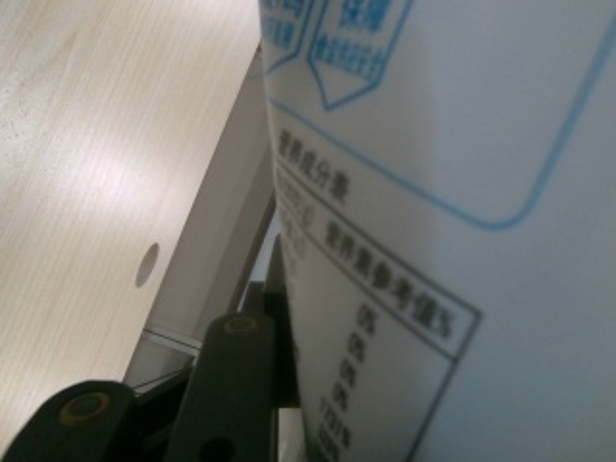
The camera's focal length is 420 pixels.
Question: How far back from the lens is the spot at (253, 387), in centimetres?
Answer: 7.0 centimetres

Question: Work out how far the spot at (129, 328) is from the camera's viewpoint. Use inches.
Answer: 17.0 inches

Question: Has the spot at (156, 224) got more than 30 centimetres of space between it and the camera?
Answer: yep

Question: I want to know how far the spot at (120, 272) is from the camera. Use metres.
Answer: 0.349 metres

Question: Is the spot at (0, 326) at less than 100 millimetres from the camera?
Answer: nope

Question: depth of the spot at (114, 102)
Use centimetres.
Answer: 24.8 centimetres

